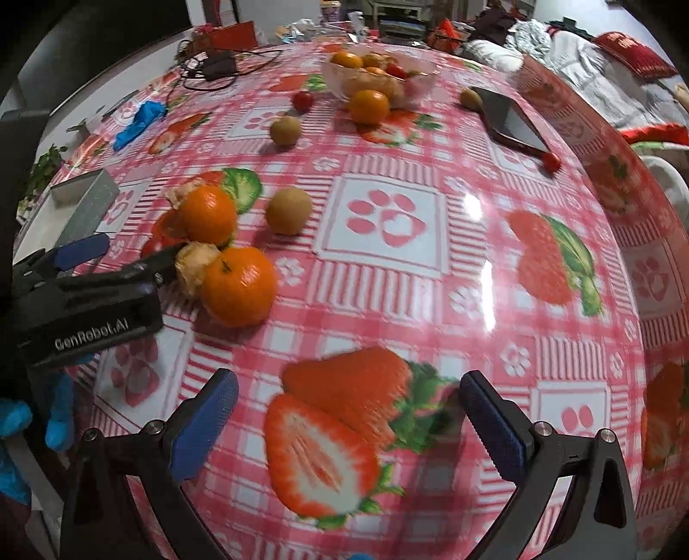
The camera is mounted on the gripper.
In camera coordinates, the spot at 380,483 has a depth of 9.0 centimeters.
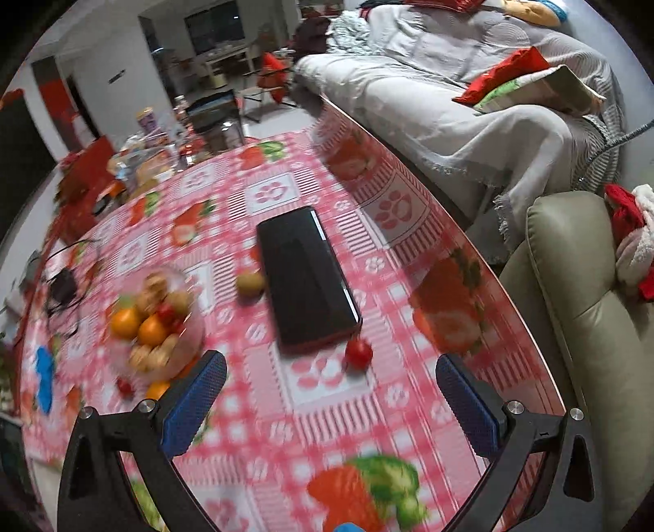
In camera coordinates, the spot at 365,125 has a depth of 104.9 centimeters.
